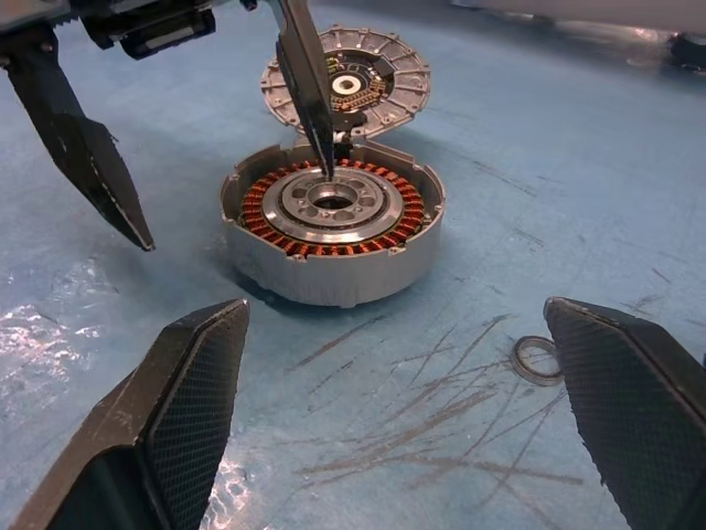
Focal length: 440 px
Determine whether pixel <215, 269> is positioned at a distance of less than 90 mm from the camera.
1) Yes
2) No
2
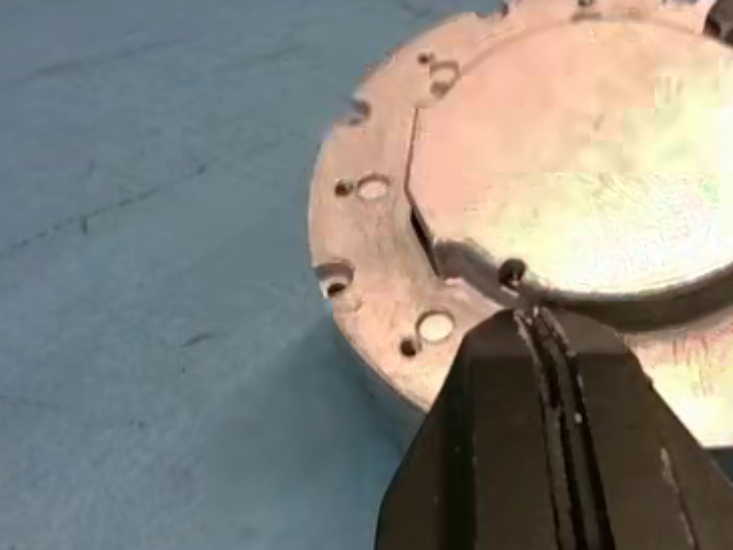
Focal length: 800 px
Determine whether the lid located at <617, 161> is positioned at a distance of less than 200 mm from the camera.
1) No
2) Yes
2
